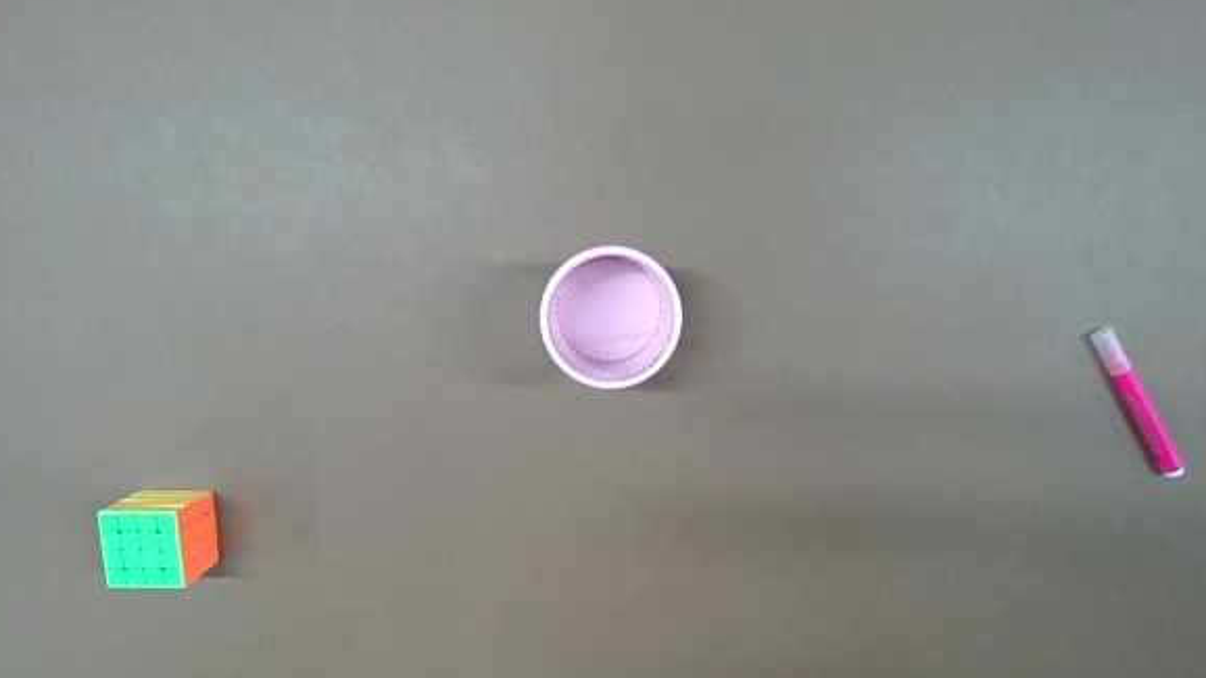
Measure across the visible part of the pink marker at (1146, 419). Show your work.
True size ≈ 13.2 cm
Opposite edges: (1099, 328), (1175, 475)
Apparent size = sqrt((1175 - 1099)^2 + (475 - 328)^2) = 165 px
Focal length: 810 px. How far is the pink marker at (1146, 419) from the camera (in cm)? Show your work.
Depth = focal length * true size / apparent size = 810 * 13.2 / 165 = 64.8 cm
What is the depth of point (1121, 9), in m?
0.558
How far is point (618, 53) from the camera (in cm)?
56.9
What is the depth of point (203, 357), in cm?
61.7
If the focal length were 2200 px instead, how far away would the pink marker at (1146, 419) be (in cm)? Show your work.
Depth = focal length * true size / apparent size = 2200 * 13.2 / 165 = 176.0 cm
